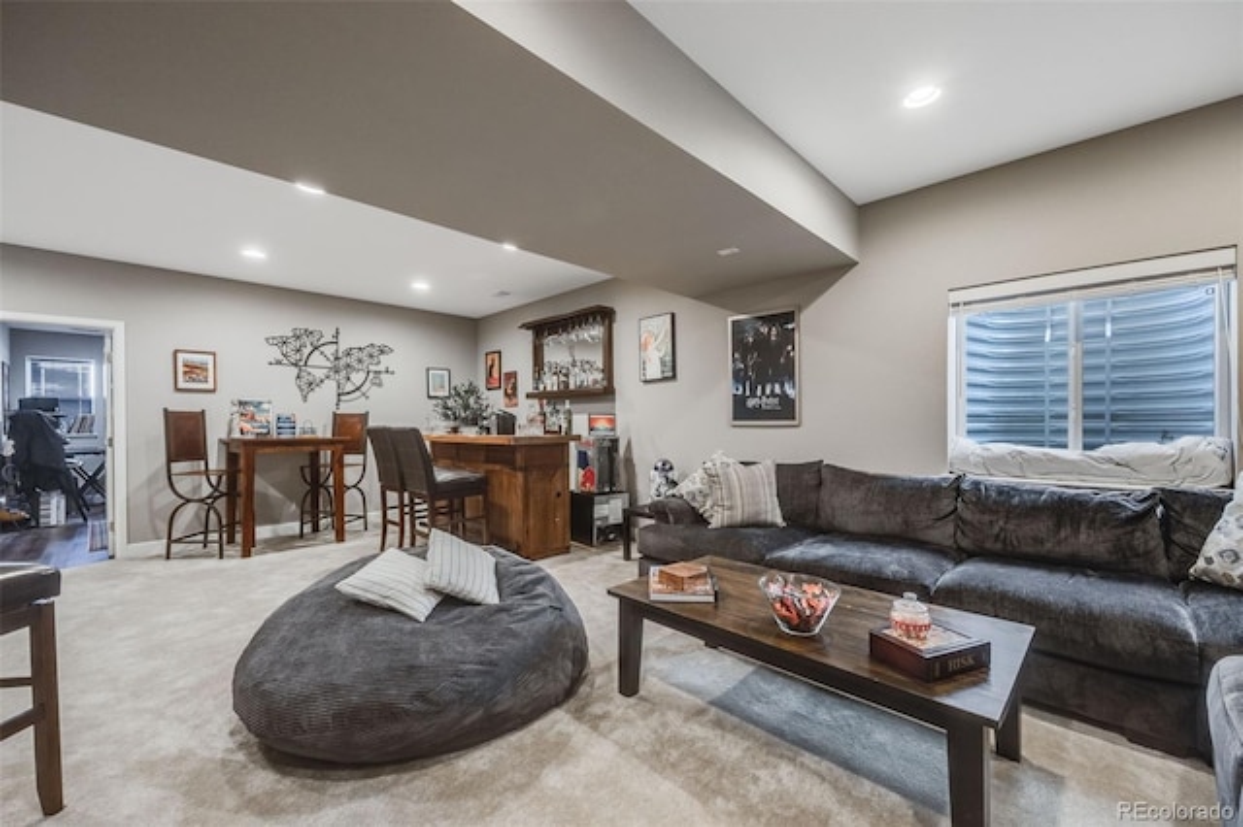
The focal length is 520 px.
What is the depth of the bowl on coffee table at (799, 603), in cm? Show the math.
Endpoints: (760, 589), (839, 589)
Real size ≈ 25.7 cm
Size in pixels = 839 − 760 = 79 px
Distance from the camera = focal length × real size / size in pixels = 520 × 25.7 / 79 = 169.2 cm
